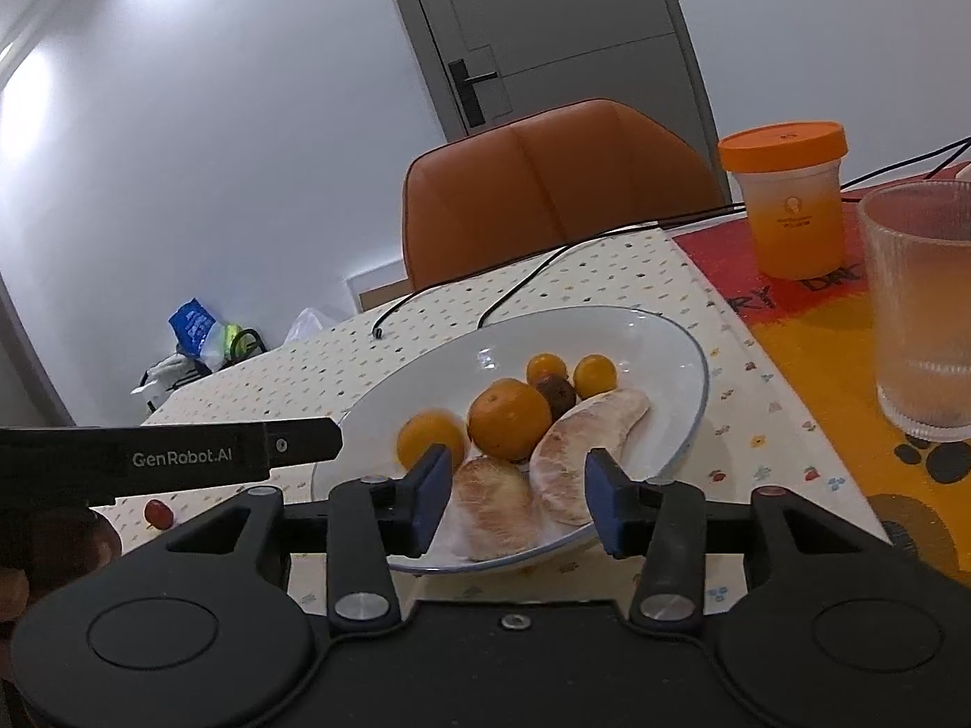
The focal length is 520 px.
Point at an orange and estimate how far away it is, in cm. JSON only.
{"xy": [510, 415], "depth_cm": 25.3}
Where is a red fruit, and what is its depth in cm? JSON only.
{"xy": [159, 516], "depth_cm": 30.9}
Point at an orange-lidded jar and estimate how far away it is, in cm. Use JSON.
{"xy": [785, 167], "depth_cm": 31.0}
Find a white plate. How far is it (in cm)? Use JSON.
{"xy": [658, 358], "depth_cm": 27.0}
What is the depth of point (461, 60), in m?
1.55
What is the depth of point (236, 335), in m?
1.82
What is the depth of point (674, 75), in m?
1.54
